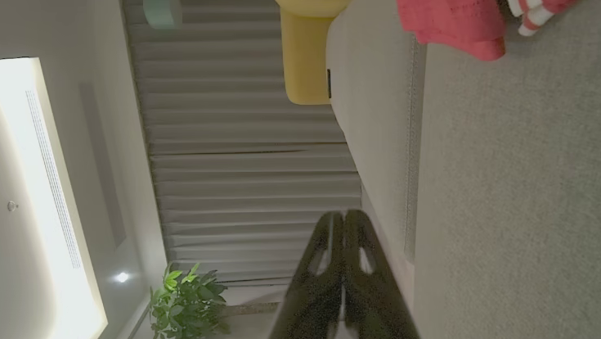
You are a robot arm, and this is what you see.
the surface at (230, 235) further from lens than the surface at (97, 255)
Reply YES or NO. YES
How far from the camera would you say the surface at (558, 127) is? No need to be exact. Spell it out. seventeen centimetres
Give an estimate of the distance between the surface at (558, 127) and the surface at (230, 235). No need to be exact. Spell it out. four hundred twenty-six centimetres
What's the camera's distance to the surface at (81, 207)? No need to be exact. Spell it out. three hundred forty-seven centimetres
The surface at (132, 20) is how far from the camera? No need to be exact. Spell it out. three hundred seventy-seven centimetres
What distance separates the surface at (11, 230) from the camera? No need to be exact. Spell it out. two hundred sixty-eight centimetres
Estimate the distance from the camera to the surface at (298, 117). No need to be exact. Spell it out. three hundred ninety-six centimetres
